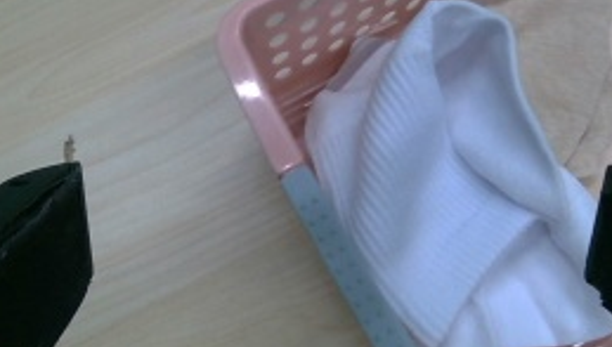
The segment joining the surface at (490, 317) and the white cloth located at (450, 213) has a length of 0.047 m.
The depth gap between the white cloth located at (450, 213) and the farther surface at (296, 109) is 0.052 m.
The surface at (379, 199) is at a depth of 0.190 m.
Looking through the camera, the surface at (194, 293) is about 0.248 m away.
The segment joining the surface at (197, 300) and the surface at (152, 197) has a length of 0.057 m.
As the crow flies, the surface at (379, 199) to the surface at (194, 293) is 0.110 m.
